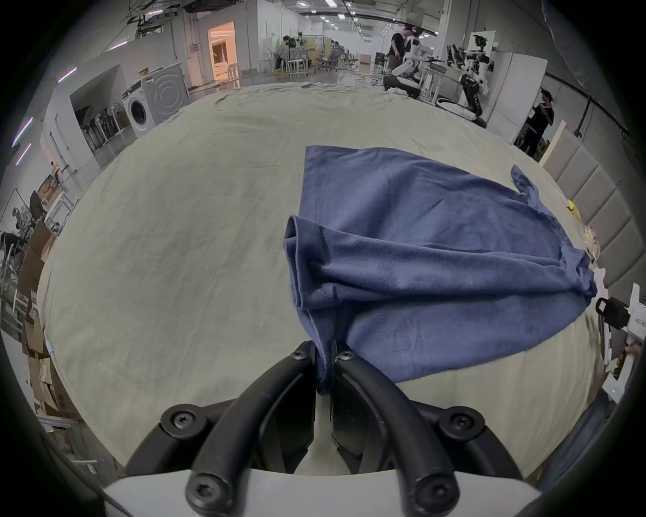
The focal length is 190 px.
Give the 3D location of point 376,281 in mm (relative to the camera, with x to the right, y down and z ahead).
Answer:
(36, 15, 126)

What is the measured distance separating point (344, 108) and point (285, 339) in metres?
0.490

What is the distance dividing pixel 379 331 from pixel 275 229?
124 millimetres

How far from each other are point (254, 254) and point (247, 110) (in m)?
0.437

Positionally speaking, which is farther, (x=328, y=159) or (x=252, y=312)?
(x=328, y=159)

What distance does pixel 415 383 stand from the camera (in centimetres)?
11.1

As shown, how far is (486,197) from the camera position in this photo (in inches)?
8.51

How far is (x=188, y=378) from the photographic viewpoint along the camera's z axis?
103 millimetres

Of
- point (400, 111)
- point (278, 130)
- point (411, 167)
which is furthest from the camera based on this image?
point (400, 111)

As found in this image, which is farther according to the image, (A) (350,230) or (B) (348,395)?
(A) (350,230)

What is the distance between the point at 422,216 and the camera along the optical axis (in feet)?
0.582

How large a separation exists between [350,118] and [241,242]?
0.348m

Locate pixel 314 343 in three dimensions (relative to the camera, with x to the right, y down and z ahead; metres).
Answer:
(-0.005, 0.048, 0.103)

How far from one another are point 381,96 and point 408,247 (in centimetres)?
69.7

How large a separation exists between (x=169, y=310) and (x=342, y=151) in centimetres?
27.7

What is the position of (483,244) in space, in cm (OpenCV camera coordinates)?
(17.8, -1.6, 16.3)

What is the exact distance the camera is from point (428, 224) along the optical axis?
170 millimetres

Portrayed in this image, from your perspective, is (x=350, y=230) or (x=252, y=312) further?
(x=350, y=230)

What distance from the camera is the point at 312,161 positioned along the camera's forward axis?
0.229 metres

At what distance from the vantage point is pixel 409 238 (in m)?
0.160

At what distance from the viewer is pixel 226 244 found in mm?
163

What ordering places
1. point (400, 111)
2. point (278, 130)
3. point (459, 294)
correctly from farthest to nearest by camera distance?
point (400, 111) → point (278, 130) → point (459, 294)

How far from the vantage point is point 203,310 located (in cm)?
13.1
